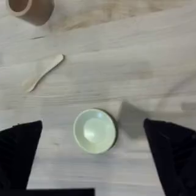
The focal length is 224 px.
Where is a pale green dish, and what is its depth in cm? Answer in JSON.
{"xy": [95, 129], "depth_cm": 39.7}
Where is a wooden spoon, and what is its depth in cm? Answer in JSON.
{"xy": [43, 69], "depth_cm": 43.6}
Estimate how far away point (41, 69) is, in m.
0.437
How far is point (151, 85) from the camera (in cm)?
36.1
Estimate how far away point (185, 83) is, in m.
0.341
